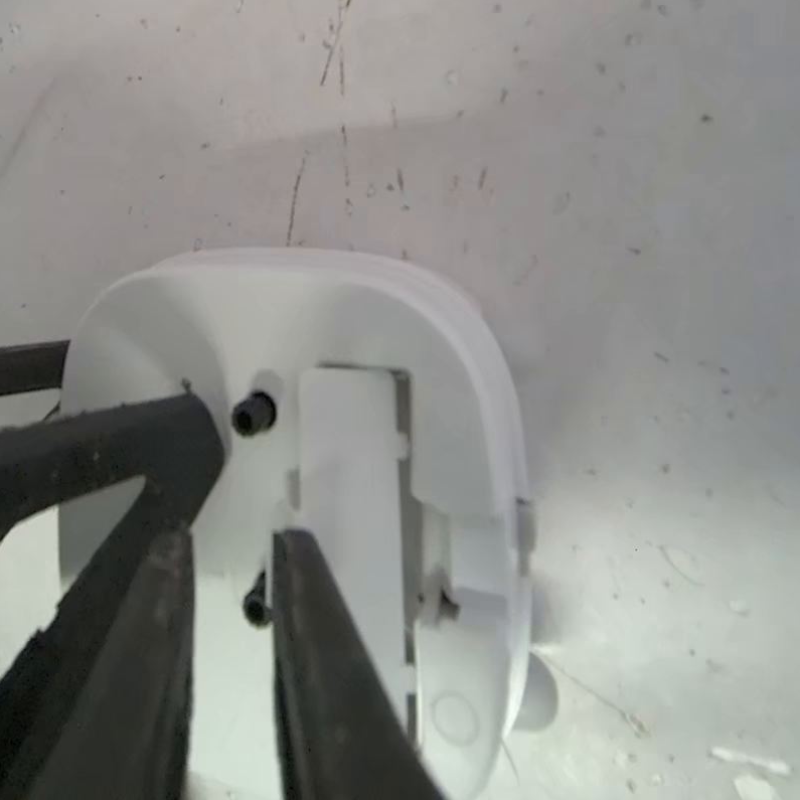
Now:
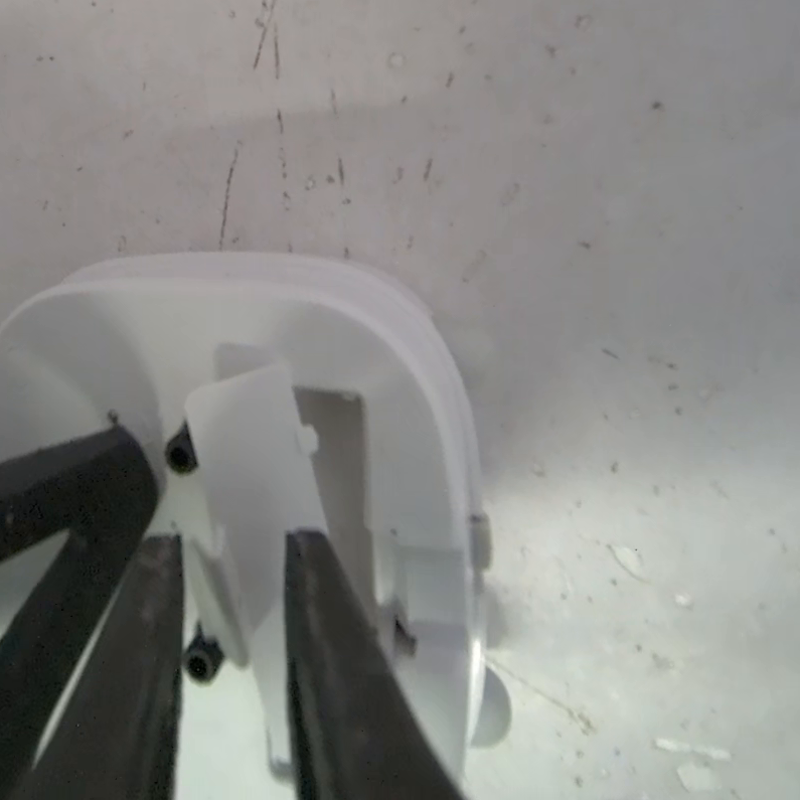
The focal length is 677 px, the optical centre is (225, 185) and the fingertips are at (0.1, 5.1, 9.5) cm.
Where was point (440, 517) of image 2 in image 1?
[482, 494]
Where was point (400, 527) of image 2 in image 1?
[445, 501]
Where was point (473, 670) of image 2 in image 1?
[516, 651]
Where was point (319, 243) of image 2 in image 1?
[379, 245]
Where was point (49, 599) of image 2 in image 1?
[126, 537]
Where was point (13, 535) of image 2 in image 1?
[98, 472]
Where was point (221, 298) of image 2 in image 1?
[285, 281]
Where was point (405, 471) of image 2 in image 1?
[450, 448]
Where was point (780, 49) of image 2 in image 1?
out of view
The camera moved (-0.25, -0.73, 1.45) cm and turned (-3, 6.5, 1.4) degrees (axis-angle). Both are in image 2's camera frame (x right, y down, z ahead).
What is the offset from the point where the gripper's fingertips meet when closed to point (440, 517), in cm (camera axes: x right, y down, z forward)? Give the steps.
Match in image 1: (482, 494)
Lens distortion: small
Corrected for the turn = (482, 494) rotated by (3, -6.5, -1.4) degrees = (399, 437)
Disparity in y = 437 - 517 = -80 px
Pixels from centre = 437 - 185 = 252 px
Depth = (focal length * move down - pixels from centre * move ahead) / disparity = (677 * (-0.73) - 252 * 1.45) / (-80) = (-494.21 - 365.4) / (-80) = -859.61 / (-80) = 10.7 cm
Right of the camera ≈ 3.4 cm
Down from the camera ≈ 4.9 cm
Offset = (right, down, depth) - fingertips = (3.4, 4.9, 10.7) - (0.1, 5.1, 9.5) = (3.3, -0.2, 1.2) cm
Is that point where the fingertips would close? maybe
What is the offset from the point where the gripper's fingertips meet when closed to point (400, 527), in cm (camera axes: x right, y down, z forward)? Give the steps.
Match in image 1: (445, 501)
Lens distortion: small
Corrected for the turn = (445, 501) rotated by (3, -6.5, -1.4) degrees = (366, 446)
Disparity in y = 446 - 527 = -81 px
Pixels from centre = 446 - 185 = 261 px
Depth = (focal length * move down - pixels from centre * move ahead) / disparity = (677 * (-0.73) - 261 * 1.45) / (-81) = (-494.21 - 378.45) / (-81) = -872.66 / (-81) = 10.8 cm
Right of the camera ≈ 2.8 cm
Down from the camera ≈ 5.1 cm
Offset = (right, down, depth) - fingertips = (2.8, 5.1, 10.8) - (0.1, 5.1, 9.5) = (2.7, 0.0, 1.3) cm
Is that point where the fingertips would close? maybe
